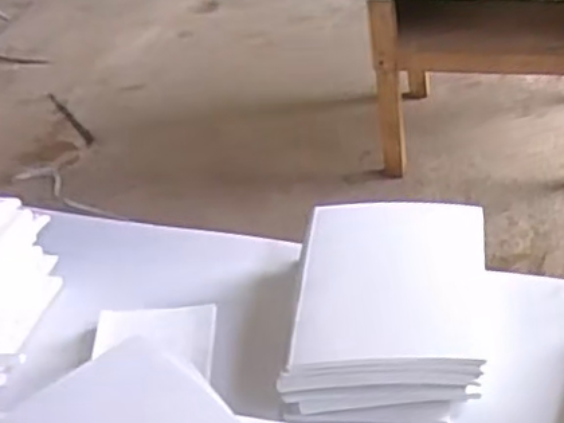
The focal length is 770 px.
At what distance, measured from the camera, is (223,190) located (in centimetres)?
149.9

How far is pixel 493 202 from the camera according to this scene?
1.31 m

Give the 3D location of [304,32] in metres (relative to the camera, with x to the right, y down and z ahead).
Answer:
(0.071, -0.412, 1.929)

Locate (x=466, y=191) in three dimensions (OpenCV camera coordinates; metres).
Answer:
(0.324, -0.039, 1.339)

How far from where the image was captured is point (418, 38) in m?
1.25

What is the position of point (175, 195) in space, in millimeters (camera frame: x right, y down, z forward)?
(-172, -23, 1510)

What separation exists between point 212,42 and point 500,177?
844 mm

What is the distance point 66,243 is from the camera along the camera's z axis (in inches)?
48.09

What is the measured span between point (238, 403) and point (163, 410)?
20.8cm

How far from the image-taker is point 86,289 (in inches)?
47.82

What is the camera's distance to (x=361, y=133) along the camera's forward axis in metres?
1.51

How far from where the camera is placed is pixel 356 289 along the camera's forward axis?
96.7 cm

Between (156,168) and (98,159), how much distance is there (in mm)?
114

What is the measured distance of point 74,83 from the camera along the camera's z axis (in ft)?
6.00

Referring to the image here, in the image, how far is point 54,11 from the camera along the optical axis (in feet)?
6.99
